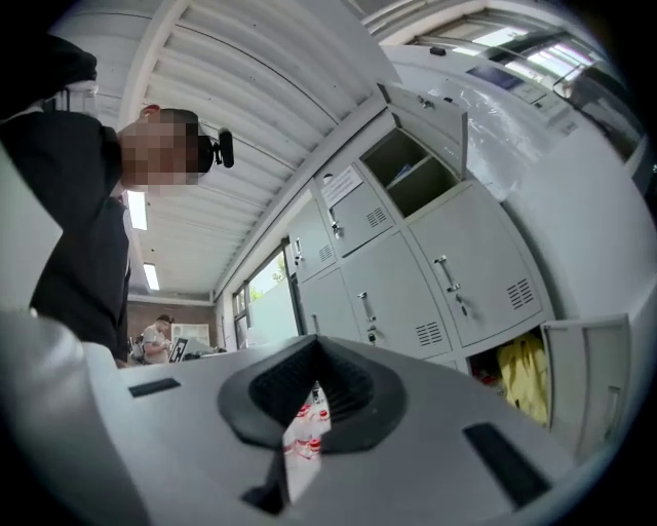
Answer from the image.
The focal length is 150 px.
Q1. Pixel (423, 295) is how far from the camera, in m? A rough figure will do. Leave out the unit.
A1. 0.43

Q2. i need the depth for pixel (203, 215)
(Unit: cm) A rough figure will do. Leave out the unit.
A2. 183

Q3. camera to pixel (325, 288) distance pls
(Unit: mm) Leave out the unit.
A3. 711

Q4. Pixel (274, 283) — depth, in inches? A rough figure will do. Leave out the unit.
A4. 96

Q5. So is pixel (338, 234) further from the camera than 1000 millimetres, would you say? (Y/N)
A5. N.

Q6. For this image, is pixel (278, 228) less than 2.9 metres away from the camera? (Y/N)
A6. Y.

